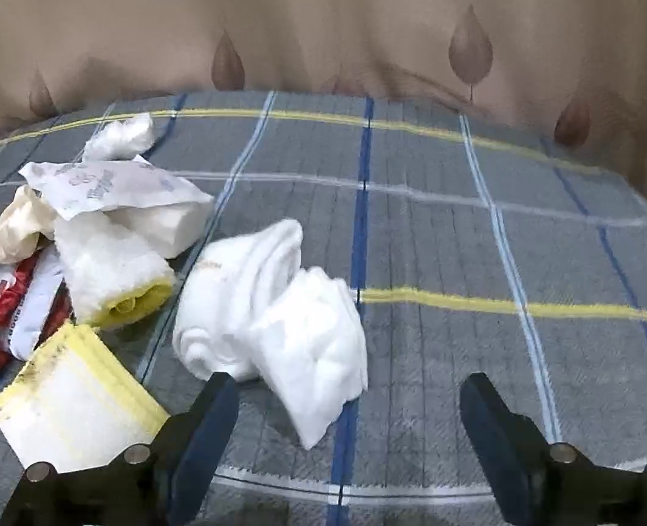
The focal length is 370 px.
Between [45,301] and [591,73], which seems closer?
[45,301]

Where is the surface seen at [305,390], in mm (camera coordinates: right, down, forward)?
(-8, 49, 140)

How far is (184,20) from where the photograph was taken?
327mm

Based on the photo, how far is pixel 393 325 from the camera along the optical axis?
193mm

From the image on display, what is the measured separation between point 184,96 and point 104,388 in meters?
0.350

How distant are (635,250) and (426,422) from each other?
0.251 metres

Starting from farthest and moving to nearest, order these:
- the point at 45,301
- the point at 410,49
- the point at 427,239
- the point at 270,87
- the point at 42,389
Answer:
1. the point at 270,87
2. the point at 410,49
3. the point at 427,239
4. the point at 45,301
5. the point at 42,389

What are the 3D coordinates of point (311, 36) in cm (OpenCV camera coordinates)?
(-1.6, -23.6, 33.8)

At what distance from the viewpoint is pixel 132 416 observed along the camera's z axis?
13.1 centimetres

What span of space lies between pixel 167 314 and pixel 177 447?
13.5 centimetres

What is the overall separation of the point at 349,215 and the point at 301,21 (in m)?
0.229

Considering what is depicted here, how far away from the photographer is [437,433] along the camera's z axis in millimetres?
150

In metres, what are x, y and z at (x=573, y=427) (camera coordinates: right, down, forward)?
(0.125, 0.082, 0.145)

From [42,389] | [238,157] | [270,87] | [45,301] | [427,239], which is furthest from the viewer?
[270,87]

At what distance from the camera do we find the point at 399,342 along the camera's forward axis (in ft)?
0.609

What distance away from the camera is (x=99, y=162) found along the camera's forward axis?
0.606 ft

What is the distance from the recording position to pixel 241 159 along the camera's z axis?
0.309 metres

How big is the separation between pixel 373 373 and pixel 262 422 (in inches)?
2.28

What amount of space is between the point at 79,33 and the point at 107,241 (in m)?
0.372

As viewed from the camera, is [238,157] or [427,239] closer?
[427,239]

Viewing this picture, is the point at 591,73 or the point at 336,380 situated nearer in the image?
the point at 336,380

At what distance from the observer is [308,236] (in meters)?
0.241

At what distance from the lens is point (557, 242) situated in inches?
9.68
